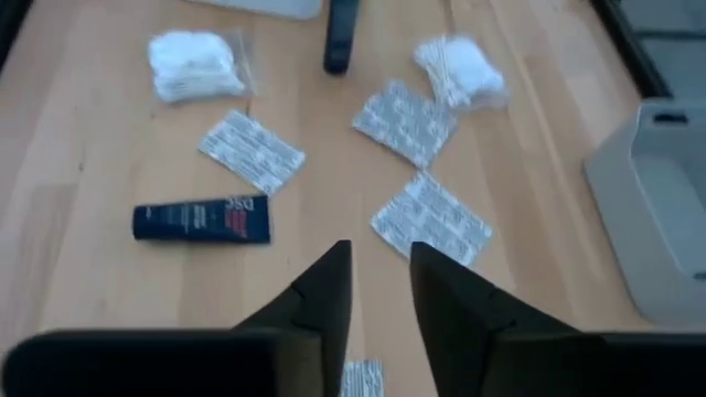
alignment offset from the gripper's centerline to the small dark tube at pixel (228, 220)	111 millimeters left, then 65 millimeters down.
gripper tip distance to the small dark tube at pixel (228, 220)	217 millimeters.
